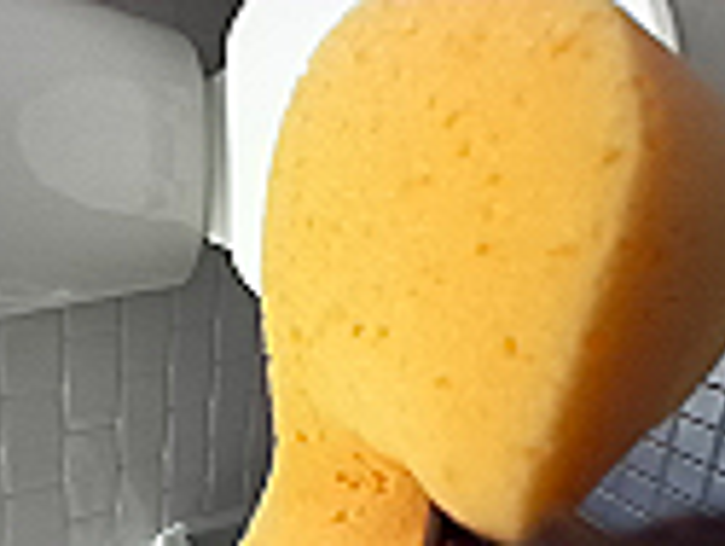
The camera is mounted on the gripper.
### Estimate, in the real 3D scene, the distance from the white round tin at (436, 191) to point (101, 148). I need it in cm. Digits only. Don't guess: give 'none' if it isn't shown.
none

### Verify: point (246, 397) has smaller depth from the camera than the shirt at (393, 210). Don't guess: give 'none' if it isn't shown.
none

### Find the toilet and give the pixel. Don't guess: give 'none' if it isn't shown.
(55, 159)

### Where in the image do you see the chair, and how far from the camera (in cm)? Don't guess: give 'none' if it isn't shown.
none

